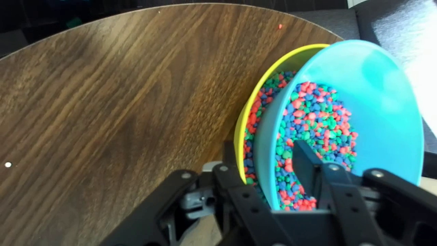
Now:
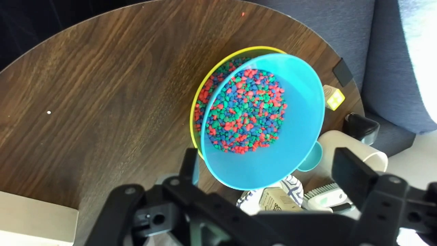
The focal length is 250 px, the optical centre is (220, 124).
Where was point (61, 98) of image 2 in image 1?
[32, 140]
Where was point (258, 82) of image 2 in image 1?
[320, 99]
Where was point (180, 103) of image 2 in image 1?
[211, 143]
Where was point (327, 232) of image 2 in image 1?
on the gripper
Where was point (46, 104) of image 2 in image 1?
[6, 151]
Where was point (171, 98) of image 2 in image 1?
[198, 136]
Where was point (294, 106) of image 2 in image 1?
[369, 132]
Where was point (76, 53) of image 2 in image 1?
[63, 71]
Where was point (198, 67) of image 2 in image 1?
[231, 91]
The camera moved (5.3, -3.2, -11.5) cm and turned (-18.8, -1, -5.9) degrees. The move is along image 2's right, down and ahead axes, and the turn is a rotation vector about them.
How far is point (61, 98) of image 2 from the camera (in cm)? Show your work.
Match in image 1: (32, 140)
Lens distortion: small
With the camera's turn undone = (32, 140) rotated by (18.8, 1, 5.9) degrees = (34, 37)
Shift in y = 37 − 98 = -61 px
Pixels from centre = 37 − 124 = -87 px
Depth = (focal length × move down − pixels from centre × move ahead) / shift = (250 × (-3.2) − (-87) × (-11.5)) / (-61) = (-800 − 1000.5) / (-61) = -1800.5 / (-61) = 29.5 cm
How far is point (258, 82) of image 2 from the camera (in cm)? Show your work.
Match in image 1: (320, 99)
Lens distortion: small
With the camera's turn undone = (320, 99) rotated by (18.8, 1, 5.9) degrees = (341, 22)
Shift in x = 341 − 258 = 83 px
Pixels from centre = 341 − 220 = 121 px
Depth = (focal length × move right − pixels from centre × move ahead) / shift = (250 × 5.3 − 121 × (-11.5)) / 83 = (1325 − (-1391.5)) / 83 = 2716.5 / 83 = 32.7 cm
